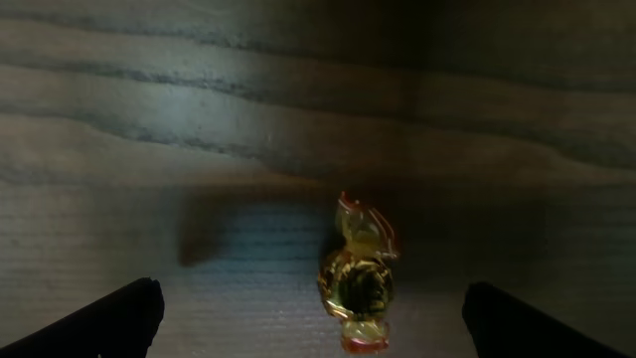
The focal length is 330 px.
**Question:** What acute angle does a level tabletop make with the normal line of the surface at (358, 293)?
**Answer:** 79°

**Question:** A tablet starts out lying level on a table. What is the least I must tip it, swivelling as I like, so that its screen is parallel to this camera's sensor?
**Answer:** 18°

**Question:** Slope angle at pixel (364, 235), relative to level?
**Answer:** 19°

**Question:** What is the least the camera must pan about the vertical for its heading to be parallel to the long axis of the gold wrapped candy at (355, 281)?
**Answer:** 1°

